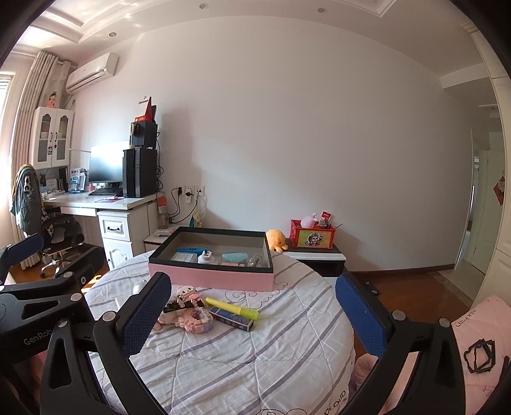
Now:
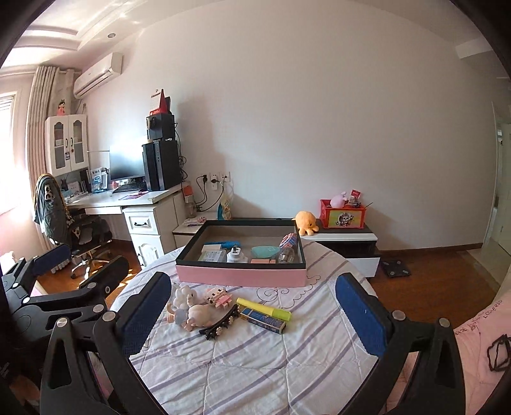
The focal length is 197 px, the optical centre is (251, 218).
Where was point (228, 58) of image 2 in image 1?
[217, 74]
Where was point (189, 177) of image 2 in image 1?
[164, 188]
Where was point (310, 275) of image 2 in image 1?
[277, 281]
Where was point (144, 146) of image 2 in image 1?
[125, 151]
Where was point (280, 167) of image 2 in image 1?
[253, 186]
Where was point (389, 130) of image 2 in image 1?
[363, 156]
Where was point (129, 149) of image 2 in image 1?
[109, 153]
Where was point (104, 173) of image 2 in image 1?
[83, 174]
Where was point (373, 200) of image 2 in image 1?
[343, 222]
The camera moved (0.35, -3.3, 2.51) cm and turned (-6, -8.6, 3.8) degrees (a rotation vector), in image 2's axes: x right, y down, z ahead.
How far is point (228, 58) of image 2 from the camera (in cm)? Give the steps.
In image 1: (217, 74)
Lens distortion: too large to triangulate
Estimated depth ≈ 123.1 cm
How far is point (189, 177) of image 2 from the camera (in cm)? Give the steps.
In image 1: (164, 188)
Lens distortion: too large to triangulate
Estimated depth ≈ 162.1 cm
